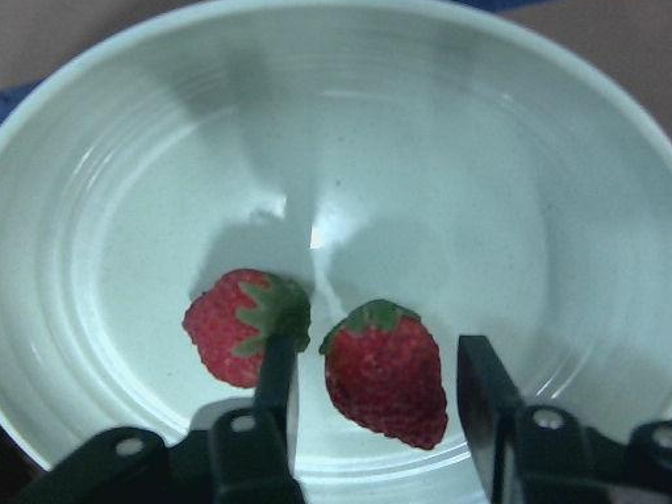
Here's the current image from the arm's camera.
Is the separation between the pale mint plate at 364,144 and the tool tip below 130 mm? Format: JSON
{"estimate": true}
